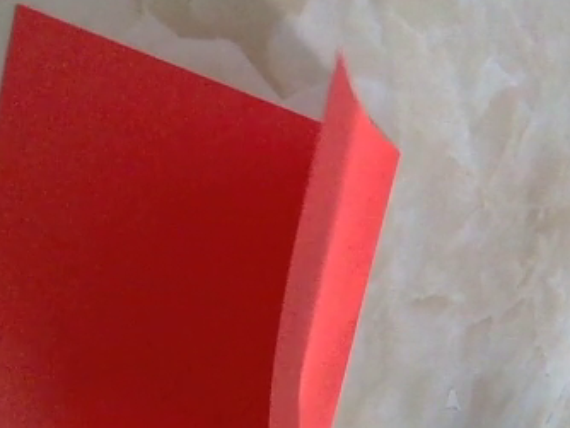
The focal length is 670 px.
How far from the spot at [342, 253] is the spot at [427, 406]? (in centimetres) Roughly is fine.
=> 9 cm
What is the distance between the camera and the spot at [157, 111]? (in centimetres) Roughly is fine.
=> 10 cm
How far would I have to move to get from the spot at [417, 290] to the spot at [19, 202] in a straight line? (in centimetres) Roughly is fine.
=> 12 cm
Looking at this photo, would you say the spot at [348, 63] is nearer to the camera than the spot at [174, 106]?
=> no
